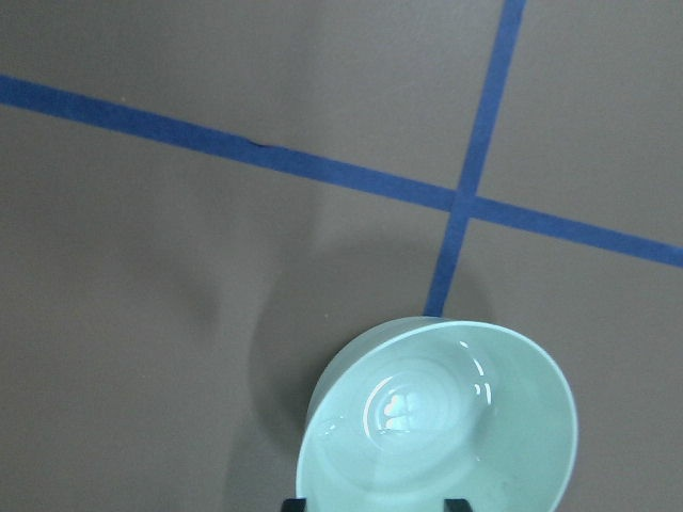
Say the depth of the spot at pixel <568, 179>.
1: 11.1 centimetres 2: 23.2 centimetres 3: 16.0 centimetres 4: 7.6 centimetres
2: 23.2 centimetres
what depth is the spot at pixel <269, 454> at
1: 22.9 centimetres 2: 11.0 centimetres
1: 22.9 centimetres
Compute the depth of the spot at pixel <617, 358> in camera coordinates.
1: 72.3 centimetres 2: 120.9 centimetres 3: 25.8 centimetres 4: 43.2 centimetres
3: 25.8 centimetres
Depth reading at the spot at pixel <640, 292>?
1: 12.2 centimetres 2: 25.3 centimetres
2: 25.3 centimetres
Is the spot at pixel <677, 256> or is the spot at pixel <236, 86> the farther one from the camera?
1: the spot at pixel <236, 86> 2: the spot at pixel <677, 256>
2: the spot at pixel <677, 256>
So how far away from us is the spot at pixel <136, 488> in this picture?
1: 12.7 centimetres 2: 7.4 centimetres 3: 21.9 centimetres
3: 21.9 centimetres
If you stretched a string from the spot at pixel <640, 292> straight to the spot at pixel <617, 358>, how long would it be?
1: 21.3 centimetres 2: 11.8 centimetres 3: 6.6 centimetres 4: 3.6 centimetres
4: 3.6 centimetres
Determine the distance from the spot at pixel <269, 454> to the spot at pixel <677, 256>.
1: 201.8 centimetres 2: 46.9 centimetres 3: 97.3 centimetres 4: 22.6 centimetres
4: 22.6 centimetres
